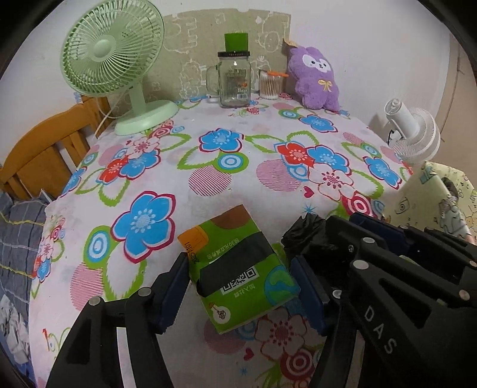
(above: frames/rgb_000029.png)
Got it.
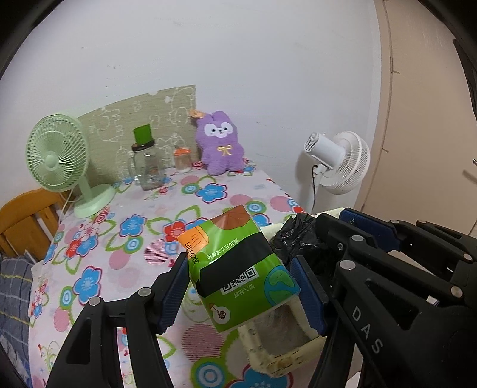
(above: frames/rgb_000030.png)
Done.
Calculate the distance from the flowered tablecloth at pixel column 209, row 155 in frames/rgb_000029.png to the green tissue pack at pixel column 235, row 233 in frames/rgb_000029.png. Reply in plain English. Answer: In the real scene, the flowered tablecloth at pixel column 209, row 155 in frames/rgb_000029.png and the green tissue pack at pixel column 235, row 233 in frames/rgb_000029.png are separated by 17.6 cm, point to point.
